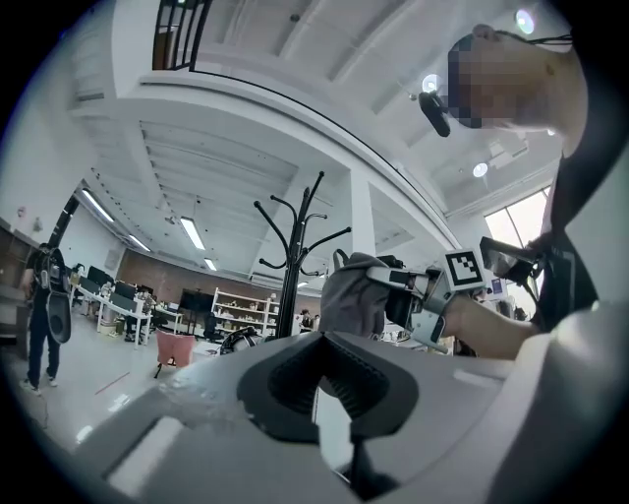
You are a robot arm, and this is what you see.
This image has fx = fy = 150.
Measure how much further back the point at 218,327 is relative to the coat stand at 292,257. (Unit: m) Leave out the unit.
3.29

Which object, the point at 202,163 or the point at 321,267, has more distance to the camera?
point at 321,267

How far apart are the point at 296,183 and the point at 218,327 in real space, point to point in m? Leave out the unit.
4.76

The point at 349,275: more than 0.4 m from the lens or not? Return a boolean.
False

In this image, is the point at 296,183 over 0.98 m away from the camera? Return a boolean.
True

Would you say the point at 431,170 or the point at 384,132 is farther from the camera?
point at 431,170

